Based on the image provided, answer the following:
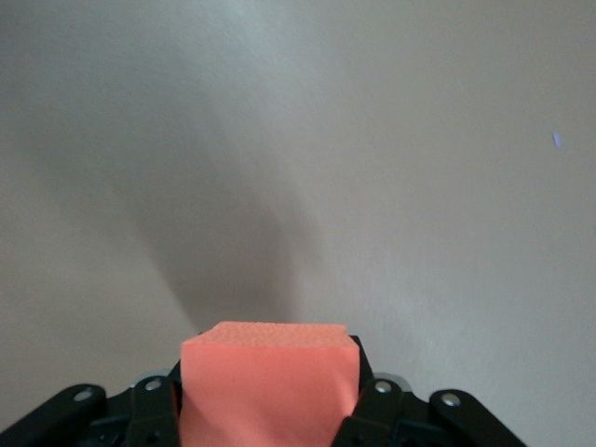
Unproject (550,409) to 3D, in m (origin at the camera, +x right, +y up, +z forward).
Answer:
(0.172, -0.125, 0.247)

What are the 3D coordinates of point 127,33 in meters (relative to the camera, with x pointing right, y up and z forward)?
(-0.113, 0.126, 0.232)

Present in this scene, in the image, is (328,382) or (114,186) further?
(114,186)

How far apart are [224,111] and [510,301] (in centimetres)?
22.9

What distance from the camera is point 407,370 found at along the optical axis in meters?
0.246

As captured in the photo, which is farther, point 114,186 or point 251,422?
point 114,186

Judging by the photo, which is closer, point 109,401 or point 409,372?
point 109,401

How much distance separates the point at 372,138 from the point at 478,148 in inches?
2.77

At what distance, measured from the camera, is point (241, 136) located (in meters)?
0.236

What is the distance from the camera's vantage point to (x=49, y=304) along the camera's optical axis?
24.4cm

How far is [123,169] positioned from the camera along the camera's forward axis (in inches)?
9.36

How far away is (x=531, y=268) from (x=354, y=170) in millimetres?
136

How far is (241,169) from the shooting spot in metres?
0.237

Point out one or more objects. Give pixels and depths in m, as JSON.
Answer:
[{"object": "orange block", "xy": [268, 381], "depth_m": 0.119}]

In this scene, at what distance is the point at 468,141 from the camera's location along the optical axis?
0.235 metres

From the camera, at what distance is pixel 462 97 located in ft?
0.766

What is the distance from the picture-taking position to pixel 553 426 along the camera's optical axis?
248mm

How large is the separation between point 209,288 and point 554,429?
0.257 metres
